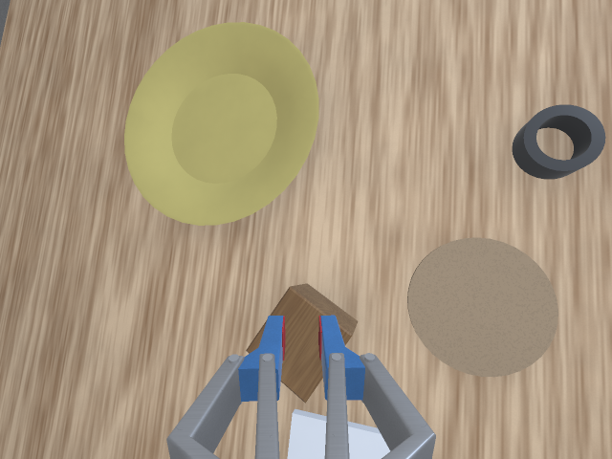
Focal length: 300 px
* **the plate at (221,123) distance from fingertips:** 20.9 cm
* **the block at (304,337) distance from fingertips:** 2.1 cm
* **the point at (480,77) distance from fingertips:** 23.8 cm
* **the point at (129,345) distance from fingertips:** 20.1 cm
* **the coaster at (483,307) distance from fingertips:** 13.6 cm
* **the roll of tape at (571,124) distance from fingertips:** 23.4 cm
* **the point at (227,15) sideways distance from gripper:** left 7.5 cm
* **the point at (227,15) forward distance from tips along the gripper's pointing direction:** 21.4 cm
